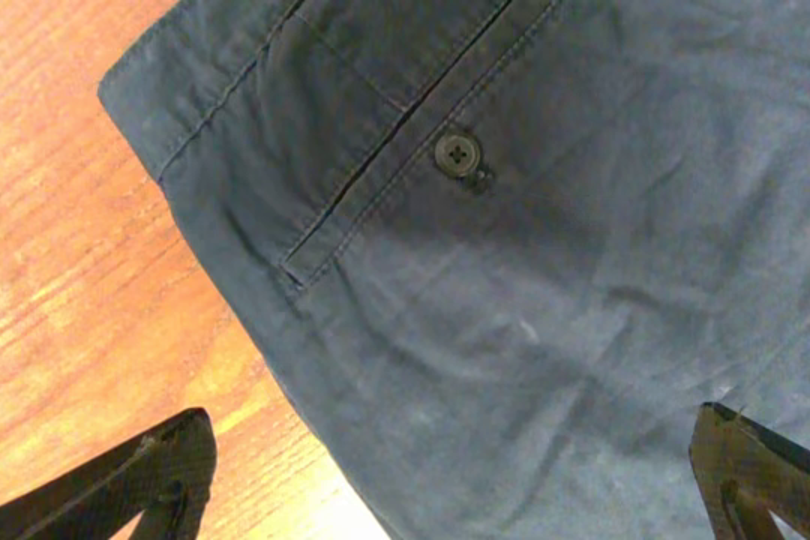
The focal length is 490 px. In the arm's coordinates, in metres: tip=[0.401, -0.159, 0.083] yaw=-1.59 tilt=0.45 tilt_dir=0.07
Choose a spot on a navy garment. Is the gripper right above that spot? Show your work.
Navy garment: at (504, 321)
Going straight down, the gripper lands at: (458, 372)
Gap right in the picture: about 0.016 m
Gap up in the picture: about 0.017 m
Picture right, in the arm's axes = (cos(yaw), sin(yaw)) = (cos(-1.59), sin(-1.59)) = (-0.019, -1.000)
Picture up, in the arm's axes = (-sin(yaw), cos(yaw)) = (1.000, -0.019)
Move = gap right * picture right + gap up * picture up = 0.016 * (-0.019, -1.000) + 0.017 * (1.000, -0.019) = (0.017, -0.016) m
New position = tip + move = (0.401, -0.159) + (0.017, -0.016) = (0.418, -0.175) m
Distance to move = sqrt(0.017^2 + (-0.016)^2) = 0.023 m
Lined up (within 0.02 m)? 0.023 >= 0.02, so no
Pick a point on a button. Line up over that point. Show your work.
Button: at (458, 150)
Going straight down, the gripper lands at: (458, 372)
Gap right in the picture: about 0.000 m
Gap up in the picture: about 0.076 m
Picture right, in the arm's axes = (cos(yaw), sin(yaw)) = (cos(-1.59), sin(-1.59)) = (-0.019, -1.000)
Picture up, in the arm's axes = (-sin(yaw), cos(yaw)) = (1.000, -0.019)
Move = gap right * picture right + gap up * picture up = 0.000 * (-0.019, -1.000) + 0.076 * (1.000, -0.019) = (0.076, -0.001) m
New position = tip + move = (0.401, -0.159) + (0.076, -0.001) = (0.477, -0.160) m
Distance to move = sqrt(0.076^2 + (-0.001)^2) = 0.076 m
Lined up before moving (within 0.02 m)? 0.076 >= 0.02, so no
